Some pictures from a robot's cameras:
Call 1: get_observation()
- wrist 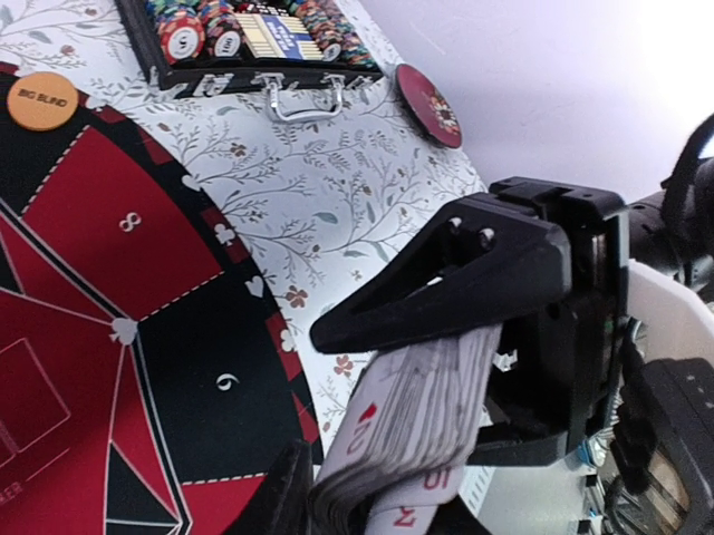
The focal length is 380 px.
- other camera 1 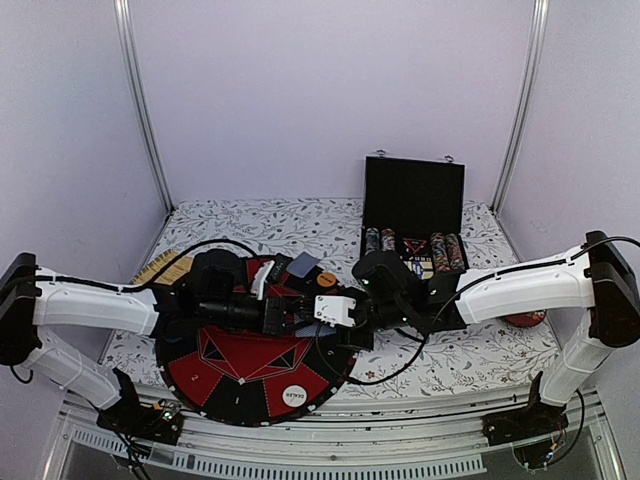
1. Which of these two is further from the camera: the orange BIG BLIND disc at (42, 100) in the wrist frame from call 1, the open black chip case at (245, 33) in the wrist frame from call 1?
The open black chip case
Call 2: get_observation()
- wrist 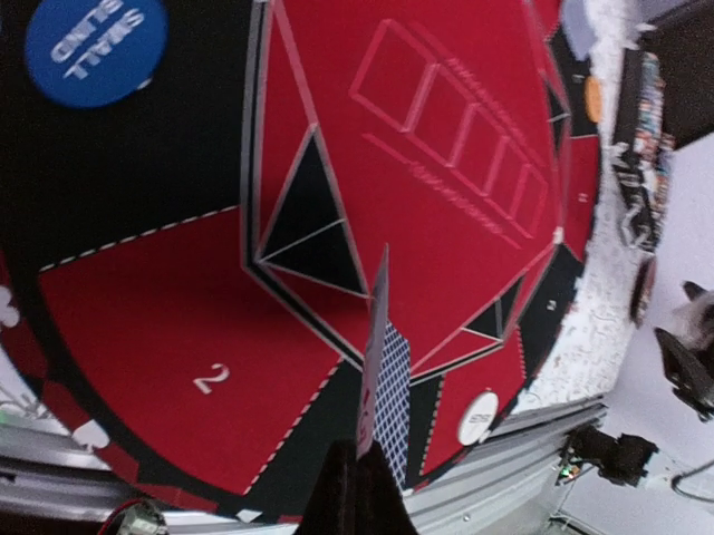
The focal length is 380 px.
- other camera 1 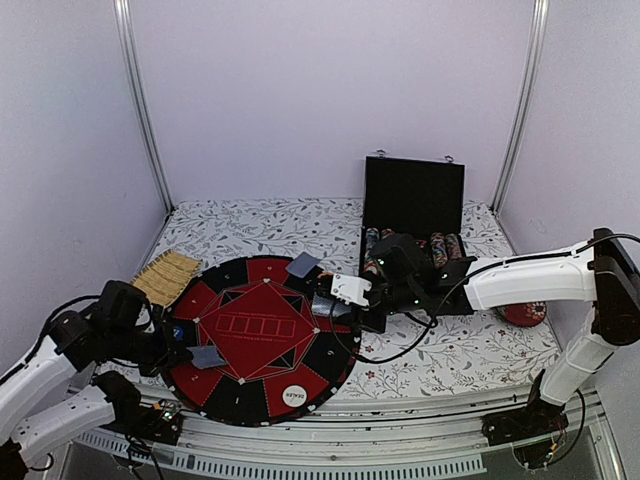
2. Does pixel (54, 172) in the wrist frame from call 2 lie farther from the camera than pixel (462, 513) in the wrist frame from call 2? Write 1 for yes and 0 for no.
0
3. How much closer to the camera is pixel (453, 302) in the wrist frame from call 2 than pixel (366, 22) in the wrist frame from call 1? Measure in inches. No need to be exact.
13 in
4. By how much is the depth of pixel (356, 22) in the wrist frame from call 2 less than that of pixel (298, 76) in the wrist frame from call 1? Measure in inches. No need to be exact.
7 in
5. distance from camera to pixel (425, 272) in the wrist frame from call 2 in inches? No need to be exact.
8 in
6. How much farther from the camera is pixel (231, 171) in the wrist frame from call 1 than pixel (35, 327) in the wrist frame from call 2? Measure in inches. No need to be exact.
7 in
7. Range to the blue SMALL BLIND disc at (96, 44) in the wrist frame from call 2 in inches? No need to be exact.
3 in
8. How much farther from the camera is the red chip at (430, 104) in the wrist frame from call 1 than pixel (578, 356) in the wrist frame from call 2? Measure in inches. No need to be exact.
6 in
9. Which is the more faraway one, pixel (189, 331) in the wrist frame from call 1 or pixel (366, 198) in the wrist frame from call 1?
Pixel (366, 198) in the wrist frame from call 1
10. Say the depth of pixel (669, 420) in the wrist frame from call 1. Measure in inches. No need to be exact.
2 in
